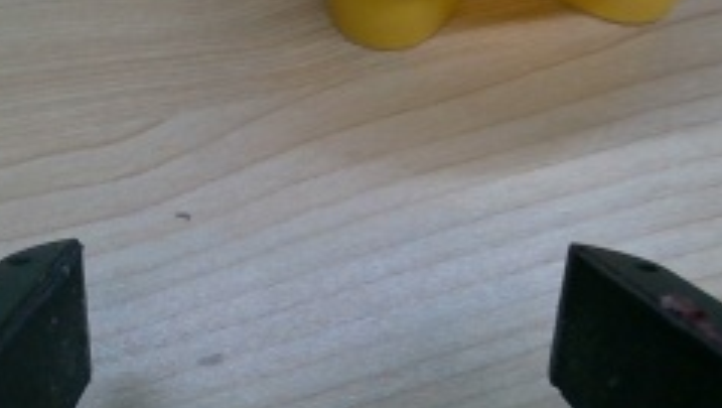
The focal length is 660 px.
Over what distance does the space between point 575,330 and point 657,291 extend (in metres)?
0.014

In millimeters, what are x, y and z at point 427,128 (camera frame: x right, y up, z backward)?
(14, 16, -146)

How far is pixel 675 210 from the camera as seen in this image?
0.471ft

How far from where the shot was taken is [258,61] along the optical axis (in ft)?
0.495

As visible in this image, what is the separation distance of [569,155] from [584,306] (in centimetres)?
6.2

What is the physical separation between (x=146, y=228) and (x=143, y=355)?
0.026 m

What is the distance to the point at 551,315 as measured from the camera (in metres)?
0.125

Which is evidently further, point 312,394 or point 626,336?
point 312,394

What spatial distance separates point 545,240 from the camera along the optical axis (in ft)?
0.442

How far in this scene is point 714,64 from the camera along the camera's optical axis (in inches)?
6.69

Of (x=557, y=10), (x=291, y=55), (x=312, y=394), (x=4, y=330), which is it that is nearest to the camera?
(x=4, y=330)

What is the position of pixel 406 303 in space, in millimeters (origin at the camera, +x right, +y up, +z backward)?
(8, -18, -122)

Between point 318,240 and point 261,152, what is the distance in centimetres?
2.4

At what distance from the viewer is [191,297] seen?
11.6 centimetres

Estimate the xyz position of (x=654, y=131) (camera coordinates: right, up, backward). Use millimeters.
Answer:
(62, 15, -155)

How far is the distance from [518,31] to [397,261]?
0.073 metres

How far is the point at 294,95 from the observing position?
0.147 m

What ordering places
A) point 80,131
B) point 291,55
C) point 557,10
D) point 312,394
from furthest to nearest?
1. point 557,10
2. point 291,55
3. point 80,131
4. point 312,394

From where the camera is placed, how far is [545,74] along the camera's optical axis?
0.527ft

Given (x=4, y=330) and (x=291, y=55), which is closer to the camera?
(x=4, y=330)

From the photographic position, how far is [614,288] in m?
0.086

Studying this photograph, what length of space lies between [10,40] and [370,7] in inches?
3.30
